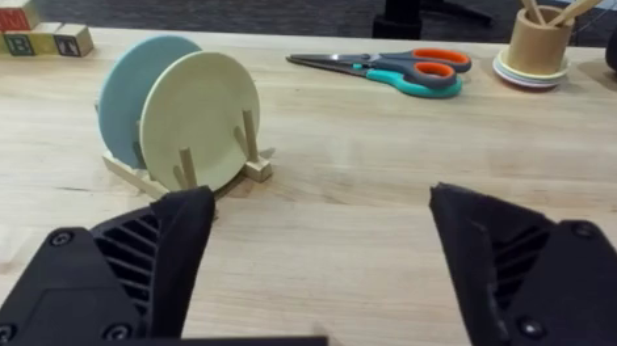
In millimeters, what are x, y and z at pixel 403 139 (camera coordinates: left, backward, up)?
(-93, -468, 33)

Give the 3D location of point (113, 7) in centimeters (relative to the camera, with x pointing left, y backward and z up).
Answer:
(119.8, -295.4, 102.4)

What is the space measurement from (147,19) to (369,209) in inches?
109.28

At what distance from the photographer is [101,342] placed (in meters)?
0.106

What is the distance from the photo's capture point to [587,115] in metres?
0.495

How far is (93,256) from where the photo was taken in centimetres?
13.4

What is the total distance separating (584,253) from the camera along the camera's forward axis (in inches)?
4.96

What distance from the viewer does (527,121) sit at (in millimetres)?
489

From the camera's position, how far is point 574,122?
19.17 inches

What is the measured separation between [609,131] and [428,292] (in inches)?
11.40

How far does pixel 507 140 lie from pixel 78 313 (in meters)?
0.434

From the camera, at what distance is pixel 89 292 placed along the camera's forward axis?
0.121 meters

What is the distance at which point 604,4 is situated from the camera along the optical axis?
9.082 ft

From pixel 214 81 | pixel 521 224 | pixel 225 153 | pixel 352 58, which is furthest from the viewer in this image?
pixel 352 58

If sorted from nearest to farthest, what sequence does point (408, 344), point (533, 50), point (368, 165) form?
point (408, 344) → point (368, 165) → point (533, 50)

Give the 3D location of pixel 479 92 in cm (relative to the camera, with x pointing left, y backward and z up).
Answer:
(-19.2, -53.2, 9.1)

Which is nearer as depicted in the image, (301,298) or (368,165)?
(301,298)

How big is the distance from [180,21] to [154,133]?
266.0 cm

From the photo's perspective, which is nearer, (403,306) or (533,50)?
(403,306)

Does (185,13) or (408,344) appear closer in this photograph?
(408,344)

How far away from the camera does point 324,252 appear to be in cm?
36.2

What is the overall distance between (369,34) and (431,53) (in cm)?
218.3

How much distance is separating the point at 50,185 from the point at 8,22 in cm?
28.3
